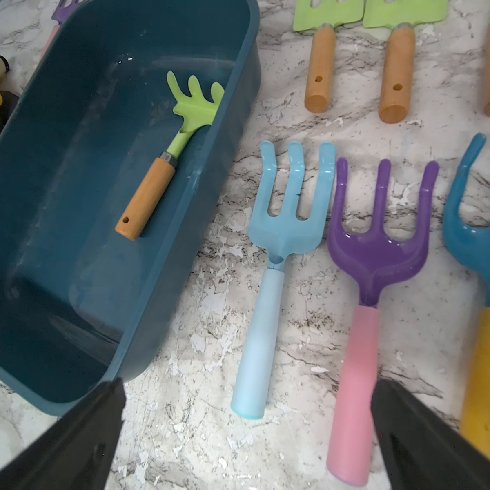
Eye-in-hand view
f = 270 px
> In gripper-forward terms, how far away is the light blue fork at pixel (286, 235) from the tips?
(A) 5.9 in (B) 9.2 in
A
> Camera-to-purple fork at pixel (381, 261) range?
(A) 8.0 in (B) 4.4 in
A
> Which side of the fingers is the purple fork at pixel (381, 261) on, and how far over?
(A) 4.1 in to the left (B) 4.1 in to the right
B
